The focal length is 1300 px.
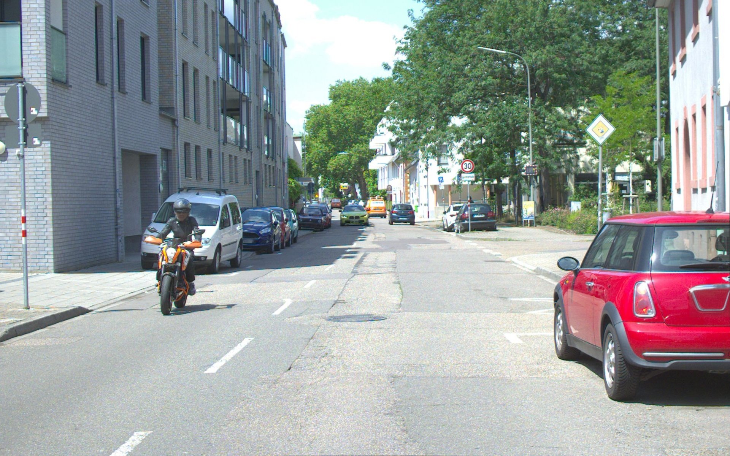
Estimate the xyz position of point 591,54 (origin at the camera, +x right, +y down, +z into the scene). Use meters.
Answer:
(11.47, -8.43, 65.19)

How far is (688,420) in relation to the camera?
929cm

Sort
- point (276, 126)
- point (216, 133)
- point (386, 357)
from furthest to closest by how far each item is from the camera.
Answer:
point (276, 126) > point (216, 133) > point (386, 357)

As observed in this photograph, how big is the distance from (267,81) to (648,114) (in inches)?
1097

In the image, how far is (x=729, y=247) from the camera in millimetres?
10037

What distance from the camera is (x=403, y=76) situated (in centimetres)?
7735

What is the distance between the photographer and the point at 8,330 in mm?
16149

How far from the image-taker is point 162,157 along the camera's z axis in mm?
40333

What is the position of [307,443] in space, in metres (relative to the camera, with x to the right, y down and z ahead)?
(-0.34, 1.37, 8.17)

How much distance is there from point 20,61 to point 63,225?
3531 mm

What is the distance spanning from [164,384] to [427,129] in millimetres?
58750

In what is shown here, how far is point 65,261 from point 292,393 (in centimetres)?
1814

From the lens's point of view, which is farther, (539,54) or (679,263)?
(539,54)

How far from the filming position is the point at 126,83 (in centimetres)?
3382

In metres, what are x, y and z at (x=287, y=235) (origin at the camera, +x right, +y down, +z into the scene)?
(-2.49, 0.39, 43.09)

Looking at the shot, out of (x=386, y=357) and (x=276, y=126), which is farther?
(x=276, y=126)

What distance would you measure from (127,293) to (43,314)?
16.7ft

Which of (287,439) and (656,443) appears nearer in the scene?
(287,439)

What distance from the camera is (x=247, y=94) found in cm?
6573

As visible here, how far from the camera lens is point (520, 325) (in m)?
16.2

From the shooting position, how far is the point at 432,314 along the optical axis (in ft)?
57.6

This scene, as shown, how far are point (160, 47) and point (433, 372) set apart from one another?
2934 centimetres

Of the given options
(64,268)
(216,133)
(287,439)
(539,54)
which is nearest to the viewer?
(287,439)
